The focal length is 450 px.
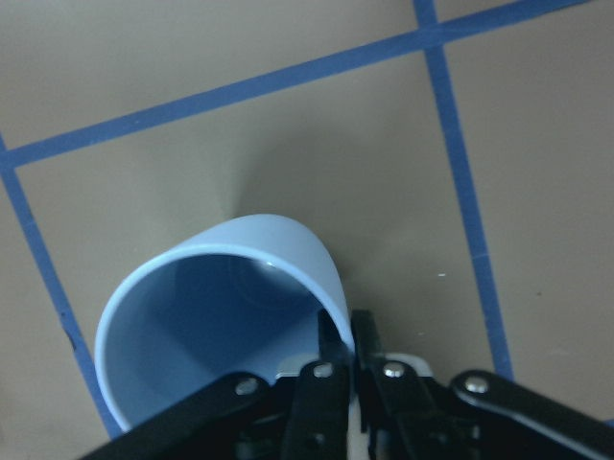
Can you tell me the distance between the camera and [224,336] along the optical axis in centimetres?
21.0

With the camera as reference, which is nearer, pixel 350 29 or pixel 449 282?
pixel 350 29

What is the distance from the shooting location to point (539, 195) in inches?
9.22

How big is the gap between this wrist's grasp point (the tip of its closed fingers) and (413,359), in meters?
0.035

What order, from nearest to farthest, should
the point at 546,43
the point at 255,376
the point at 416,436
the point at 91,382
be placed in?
the point at 416,436, the point at 255,376, the point at 546,43, the point at 91,382

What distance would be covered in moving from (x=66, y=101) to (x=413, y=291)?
21.2 centimetres

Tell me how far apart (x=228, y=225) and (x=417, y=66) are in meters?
0.122

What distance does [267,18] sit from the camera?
0.221 metres

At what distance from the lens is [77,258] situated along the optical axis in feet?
0.837

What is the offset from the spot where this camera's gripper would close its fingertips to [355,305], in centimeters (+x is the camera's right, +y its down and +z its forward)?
(1.1, 0.5, 9.4)

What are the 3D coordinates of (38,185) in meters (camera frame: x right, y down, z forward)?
(-0.152, -0.024, 0.246)

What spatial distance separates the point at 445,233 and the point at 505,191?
0.037 metres

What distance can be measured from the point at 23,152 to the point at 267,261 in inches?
7.41

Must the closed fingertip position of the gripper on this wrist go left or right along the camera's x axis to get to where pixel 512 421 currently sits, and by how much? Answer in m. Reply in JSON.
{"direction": "right", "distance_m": 0.031}

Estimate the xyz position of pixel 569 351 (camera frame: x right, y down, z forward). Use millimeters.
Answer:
(144, 70, 253)

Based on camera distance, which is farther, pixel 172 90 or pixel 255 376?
pixel 172 90

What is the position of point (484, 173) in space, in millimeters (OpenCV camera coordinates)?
(88, -28, 233)

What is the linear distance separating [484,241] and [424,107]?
7.9 centimetres

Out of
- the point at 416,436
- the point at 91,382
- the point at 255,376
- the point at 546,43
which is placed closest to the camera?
the point at 416,436

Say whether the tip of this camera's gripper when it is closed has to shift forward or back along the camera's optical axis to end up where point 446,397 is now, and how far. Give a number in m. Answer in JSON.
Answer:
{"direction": "back", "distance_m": 0.053}

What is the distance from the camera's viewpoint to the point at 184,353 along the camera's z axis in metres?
0.183

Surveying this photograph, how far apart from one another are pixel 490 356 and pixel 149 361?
18.7cm

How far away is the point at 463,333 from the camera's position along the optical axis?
25.4 centimetres

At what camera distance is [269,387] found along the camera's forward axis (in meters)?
0.106

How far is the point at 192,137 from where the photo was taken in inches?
9.29

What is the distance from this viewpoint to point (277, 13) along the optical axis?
221mm

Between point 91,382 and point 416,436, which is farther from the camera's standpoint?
point 91,382
